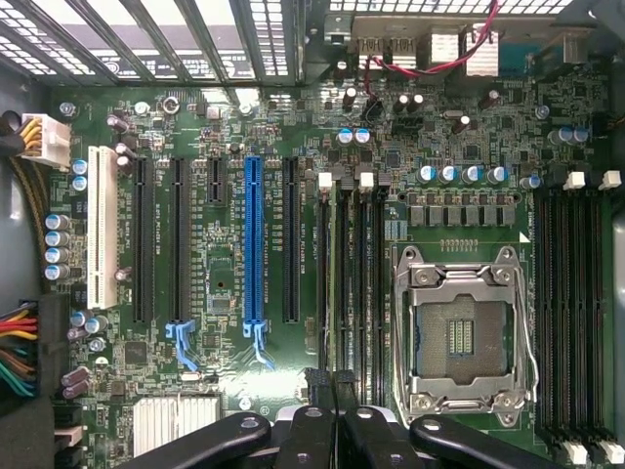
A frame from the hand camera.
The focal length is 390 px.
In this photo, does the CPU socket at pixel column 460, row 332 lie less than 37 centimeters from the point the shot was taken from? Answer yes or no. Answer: yes
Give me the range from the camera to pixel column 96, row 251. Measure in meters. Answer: 0.203 meters
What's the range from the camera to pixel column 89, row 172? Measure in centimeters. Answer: 20.3 centimeters
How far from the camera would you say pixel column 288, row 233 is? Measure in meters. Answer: 0.217 meters
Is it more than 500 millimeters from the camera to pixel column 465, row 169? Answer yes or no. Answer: no
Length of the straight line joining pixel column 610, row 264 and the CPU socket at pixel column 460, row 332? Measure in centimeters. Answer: 9.9 centimeters
